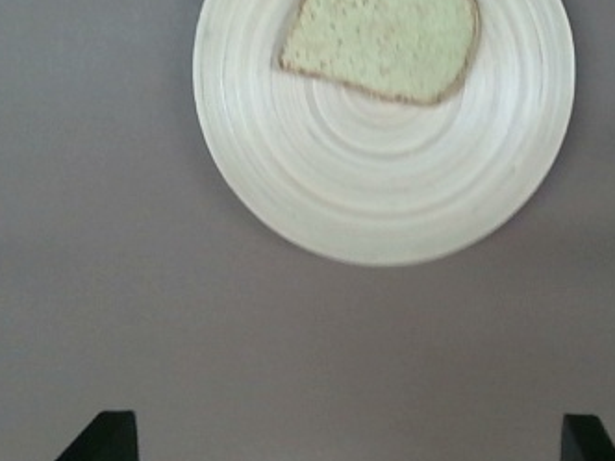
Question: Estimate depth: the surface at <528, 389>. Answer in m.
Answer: 0.637

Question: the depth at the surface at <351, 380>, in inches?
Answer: 25.8

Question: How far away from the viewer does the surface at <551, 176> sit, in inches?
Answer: 23.5

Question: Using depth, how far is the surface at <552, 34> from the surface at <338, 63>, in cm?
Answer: 17.1

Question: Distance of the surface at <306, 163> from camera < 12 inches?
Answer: No

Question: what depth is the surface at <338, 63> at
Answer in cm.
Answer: 56.5

